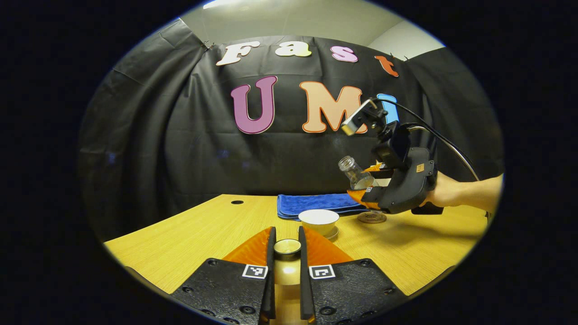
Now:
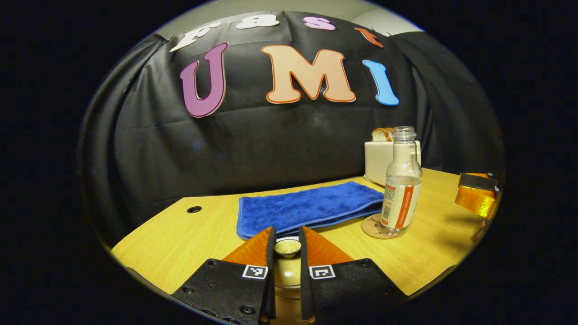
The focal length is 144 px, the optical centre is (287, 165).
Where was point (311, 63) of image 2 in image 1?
[336, 100]
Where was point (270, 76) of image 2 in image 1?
[305, 109]
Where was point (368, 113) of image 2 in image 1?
[375, 142]
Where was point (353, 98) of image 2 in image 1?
[365, 130]
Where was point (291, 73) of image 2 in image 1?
[320, 108]
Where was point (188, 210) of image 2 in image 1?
[231, 202]
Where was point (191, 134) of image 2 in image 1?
[238, 145]
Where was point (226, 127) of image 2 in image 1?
[270, 145]
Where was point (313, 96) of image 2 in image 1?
[335, 128]
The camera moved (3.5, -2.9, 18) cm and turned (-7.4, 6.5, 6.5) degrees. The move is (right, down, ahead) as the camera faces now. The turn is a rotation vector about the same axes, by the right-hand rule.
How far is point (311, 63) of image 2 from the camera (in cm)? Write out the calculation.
In image 1: (336, 100)
Lens distortion: too large to triangulate
Depth by eye: about 42.2 cm
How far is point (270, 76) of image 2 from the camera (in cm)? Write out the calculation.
In image 1: (305, 109)
Lens distortion: too large to triangulate
Depth by eye: about 41.8 cm
